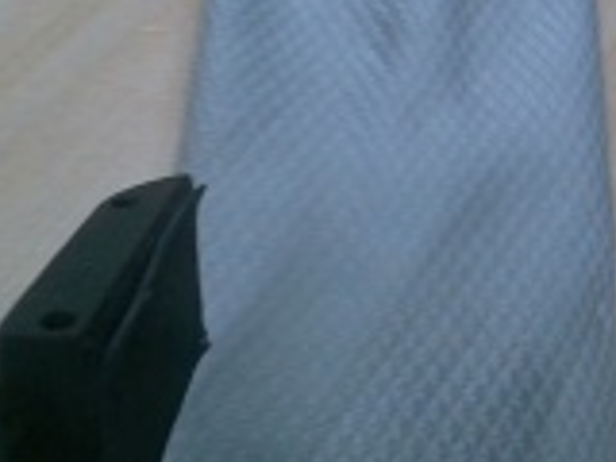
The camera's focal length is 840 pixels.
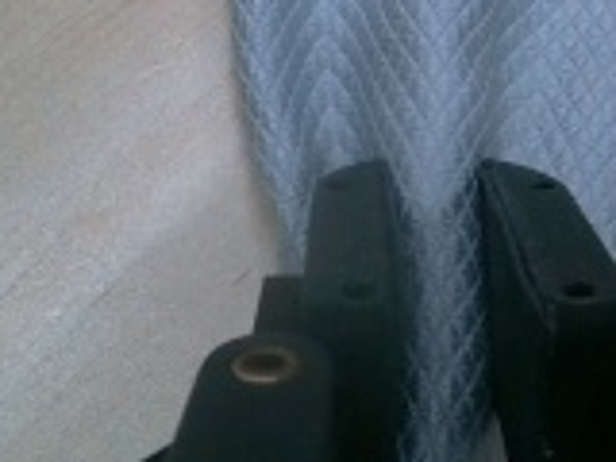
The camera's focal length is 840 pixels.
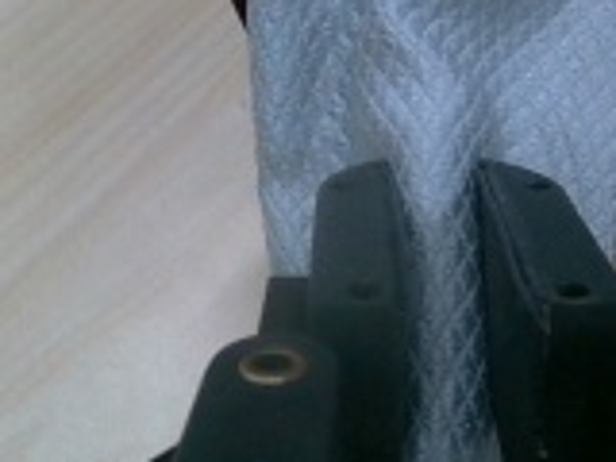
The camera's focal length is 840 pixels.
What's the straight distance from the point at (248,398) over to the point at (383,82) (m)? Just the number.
0.045
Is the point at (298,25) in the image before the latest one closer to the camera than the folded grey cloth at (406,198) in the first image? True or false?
true
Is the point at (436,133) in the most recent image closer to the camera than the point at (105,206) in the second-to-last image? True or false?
true
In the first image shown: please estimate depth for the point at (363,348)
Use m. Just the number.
0.130
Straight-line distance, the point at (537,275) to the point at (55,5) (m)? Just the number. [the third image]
0.225
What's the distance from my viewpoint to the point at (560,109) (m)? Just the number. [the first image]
0.149
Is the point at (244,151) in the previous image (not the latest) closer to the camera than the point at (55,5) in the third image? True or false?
true
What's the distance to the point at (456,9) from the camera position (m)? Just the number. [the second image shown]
0.104
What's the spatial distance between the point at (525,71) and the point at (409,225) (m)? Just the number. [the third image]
0.025
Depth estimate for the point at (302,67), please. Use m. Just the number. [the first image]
0.149
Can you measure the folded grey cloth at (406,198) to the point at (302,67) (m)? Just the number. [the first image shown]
0.031
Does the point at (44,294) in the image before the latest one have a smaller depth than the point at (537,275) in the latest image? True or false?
false
